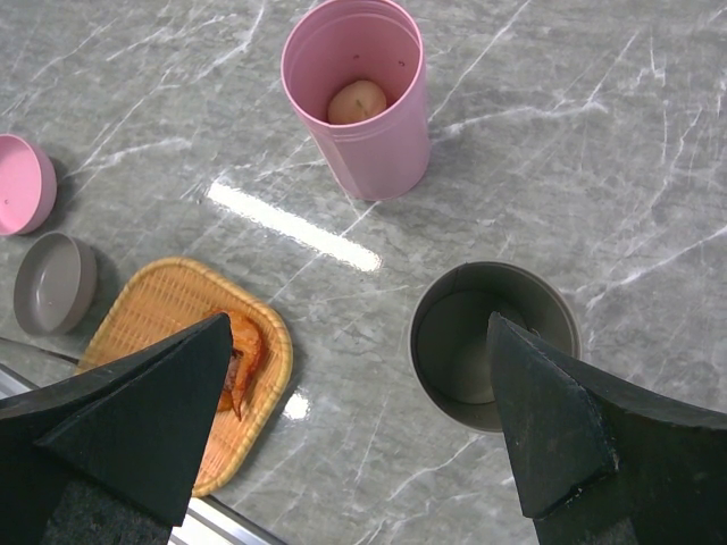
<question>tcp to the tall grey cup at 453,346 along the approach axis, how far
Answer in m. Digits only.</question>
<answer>0.129</answer>
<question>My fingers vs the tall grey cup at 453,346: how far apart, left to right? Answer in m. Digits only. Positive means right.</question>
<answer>0.080</answer>
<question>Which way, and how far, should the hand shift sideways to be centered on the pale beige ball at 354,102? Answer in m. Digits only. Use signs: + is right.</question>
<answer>-0.013</answer>
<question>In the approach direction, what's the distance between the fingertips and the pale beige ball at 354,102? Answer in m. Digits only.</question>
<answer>0.300</answer>
